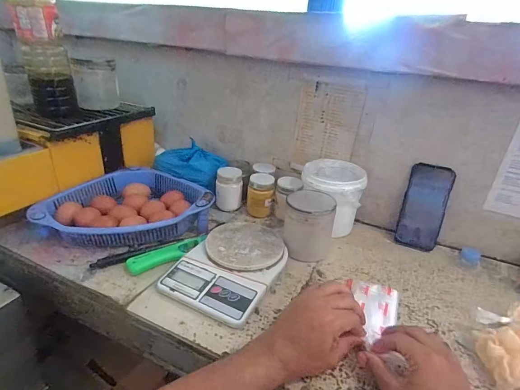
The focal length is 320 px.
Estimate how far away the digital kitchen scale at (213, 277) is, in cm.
53.5
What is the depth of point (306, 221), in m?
0.545
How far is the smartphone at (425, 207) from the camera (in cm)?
62.9
